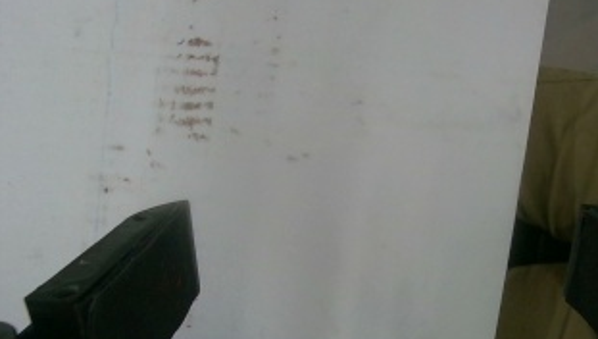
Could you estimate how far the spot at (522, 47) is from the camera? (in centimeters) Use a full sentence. The distance from the camera to the spot at (522, 47) is 27.8 centimeters.
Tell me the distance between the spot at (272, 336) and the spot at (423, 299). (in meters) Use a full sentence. A string stretched from the spot at (272, 336) to the spot at (423, 299) would measure 0.111 meters.
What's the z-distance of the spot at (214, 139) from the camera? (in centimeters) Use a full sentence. The camera is separated from the spot at (214, 139) by 30.1 centimeters.
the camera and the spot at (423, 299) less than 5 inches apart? no
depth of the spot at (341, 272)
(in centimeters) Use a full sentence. The distance from the camera to the spot at (341, 272) is 29.0 centimeters.
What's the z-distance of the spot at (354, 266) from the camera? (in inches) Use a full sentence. Relative to the camera, the spot at (354, 266) sits at a depth of 11.4 inches.
